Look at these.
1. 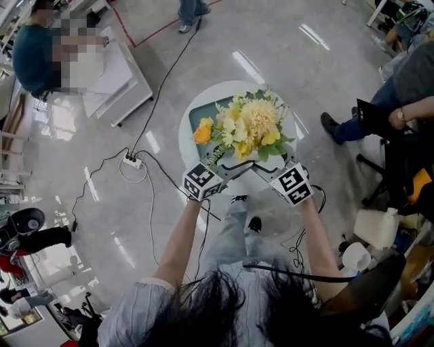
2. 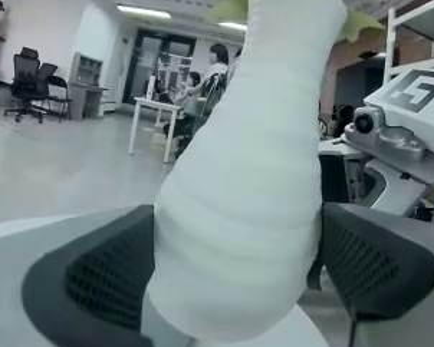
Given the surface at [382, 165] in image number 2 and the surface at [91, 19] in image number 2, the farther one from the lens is the surface at [91, 19] in image number 2.
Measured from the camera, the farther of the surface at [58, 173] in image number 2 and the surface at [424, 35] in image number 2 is the surface at [58, 173] in image number 2.
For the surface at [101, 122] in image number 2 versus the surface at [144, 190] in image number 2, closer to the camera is the surface at [144, 190] in image number 2.
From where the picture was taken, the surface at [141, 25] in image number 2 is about 13.9 feet away.
